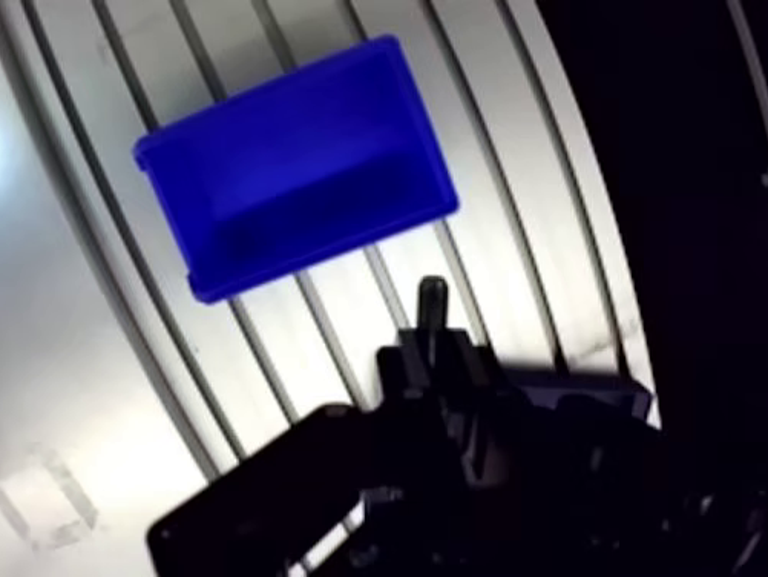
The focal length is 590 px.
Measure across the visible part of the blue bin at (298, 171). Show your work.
Physical span ≈ 10.0 cm
Edge pixels: (262, 87), (329, 257)
Apparent span = √((329 − 262)² + (257 − 87)²) = 183 px
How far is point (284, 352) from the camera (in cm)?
41.4
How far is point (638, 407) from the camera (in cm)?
39.4
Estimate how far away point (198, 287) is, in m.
0.346
